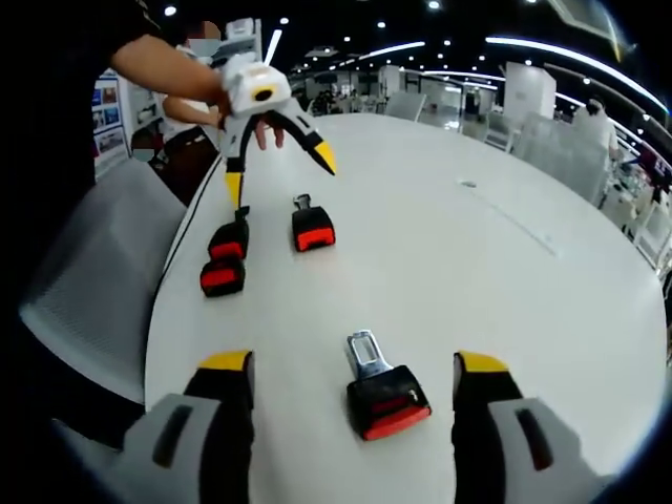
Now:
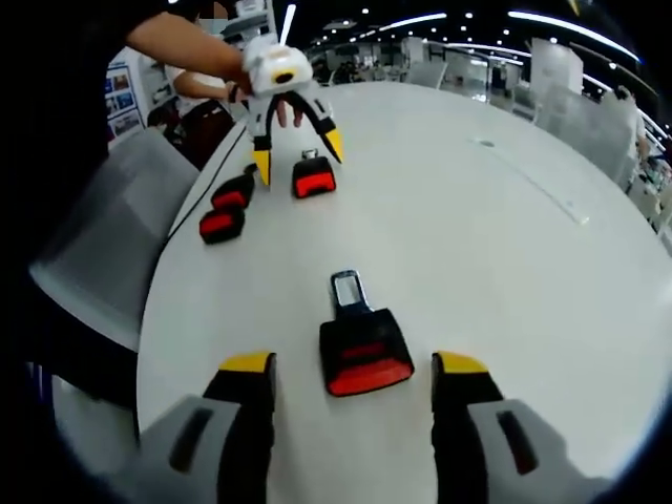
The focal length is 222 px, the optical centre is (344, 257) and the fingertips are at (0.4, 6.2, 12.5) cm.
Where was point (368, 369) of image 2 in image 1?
[394, 418]
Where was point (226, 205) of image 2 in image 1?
[224, 256]
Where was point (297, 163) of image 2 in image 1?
[294, 213]
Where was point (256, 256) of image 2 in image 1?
[262, 311]
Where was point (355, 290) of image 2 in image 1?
[371, 349]
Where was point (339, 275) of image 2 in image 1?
[355, 336]
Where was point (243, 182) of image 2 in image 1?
[237, 228]
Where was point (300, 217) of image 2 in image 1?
[303, 273]
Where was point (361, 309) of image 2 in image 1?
[380, 366]
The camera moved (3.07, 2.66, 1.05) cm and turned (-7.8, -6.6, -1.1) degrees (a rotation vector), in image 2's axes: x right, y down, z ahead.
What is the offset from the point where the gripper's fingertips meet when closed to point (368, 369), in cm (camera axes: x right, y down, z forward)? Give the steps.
Match in image 1: (394, 418)
Lens distortion: too large to triangulate
Depth ≈ 10.0 cm
Right of the camera ≈ 1.2 cm
Down from the camera ≈ 5.6 cm
Offset = (right, down, depth) - fingertips = (1.2, 5.6, 10.0) - (0.4, 6.2, 12.5) = (0.8, -0.6, -2.5) cm
Between the fingers? maybe
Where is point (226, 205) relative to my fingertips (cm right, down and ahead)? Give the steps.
Match in image 1: (224, 256)
Lens distortion: too large to triangulate
Depth ≈ 24.7 cm
Right of the camera ≈ -14.9 cm
Down from the camera ≈ -6.6 cm
Offset = (right, down, depth) - fingertips = (-14.9, -6.6, 24.7) - (0.4, 6.2, 12.5) = (-15.3, -12.8, 12.2) cm
Between the fingers? no
